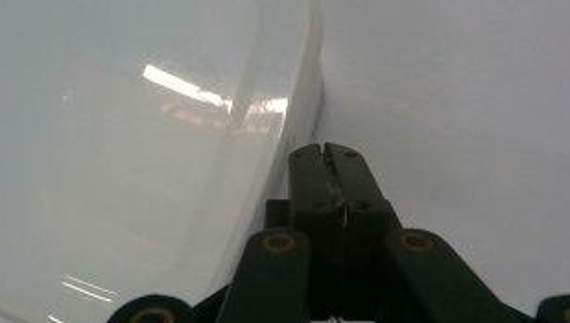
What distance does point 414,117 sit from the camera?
0.155m

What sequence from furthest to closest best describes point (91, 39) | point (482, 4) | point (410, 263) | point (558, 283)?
1. point (91, 39)
2. point (482, 4)
3. point (558, 283)
4. point (410, 263)

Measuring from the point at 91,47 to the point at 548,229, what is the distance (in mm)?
218

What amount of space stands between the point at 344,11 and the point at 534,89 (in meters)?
0.081

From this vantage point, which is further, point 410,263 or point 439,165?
point 439,165

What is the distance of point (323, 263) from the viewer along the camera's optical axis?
3.14 inches

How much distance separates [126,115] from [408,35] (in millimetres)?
135

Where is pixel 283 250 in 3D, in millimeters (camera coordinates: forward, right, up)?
(71, 0, -16)

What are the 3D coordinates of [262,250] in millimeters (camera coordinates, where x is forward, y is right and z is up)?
(71, -4, -16)

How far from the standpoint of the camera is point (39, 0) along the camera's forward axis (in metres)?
0.215

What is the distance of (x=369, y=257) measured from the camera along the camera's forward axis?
78mm

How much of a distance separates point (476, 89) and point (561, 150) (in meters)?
0.037

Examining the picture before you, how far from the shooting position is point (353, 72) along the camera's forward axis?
16.5cm

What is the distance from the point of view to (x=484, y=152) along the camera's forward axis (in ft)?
0.484

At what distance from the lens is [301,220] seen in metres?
0.079

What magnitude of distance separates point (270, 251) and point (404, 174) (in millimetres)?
95

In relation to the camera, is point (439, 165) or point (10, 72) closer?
point (439, 165)

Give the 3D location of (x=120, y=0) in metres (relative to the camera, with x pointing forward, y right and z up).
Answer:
(0.206, -0.085, 0.083)

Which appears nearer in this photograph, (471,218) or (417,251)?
(417,251)

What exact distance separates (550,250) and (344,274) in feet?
0.323

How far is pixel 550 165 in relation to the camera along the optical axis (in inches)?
5.61

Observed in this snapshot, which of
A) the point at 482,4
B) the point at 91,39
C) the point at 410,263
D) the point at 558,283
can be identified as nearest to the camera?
the point at 410,263

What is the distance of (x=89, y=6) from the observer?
8.22 inches
